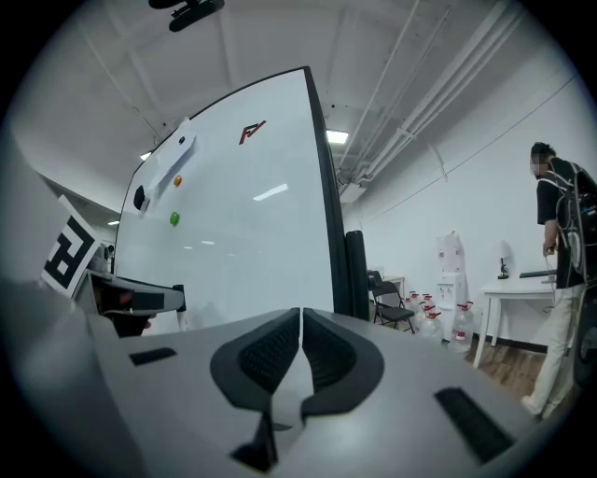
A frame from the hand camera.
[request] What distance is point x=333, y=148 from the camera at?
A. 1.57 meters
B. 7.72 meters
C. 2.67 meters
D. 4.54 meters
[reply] C.
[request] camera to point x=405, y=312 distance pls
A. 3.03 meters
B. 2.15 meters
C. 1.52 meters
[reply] C.
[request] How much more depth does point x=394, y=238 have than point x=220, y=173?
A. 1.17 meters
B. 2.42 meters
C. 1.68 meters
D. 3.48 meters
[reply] B.
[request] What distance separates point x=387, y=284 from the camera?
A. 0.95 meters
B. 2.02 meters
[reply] B.
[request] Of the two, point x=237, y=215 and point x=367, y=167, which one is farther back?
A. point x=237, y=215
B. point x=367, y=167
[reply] B.
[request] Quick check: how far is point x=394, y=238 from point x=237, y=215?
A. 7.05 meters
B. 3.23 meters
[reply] B.
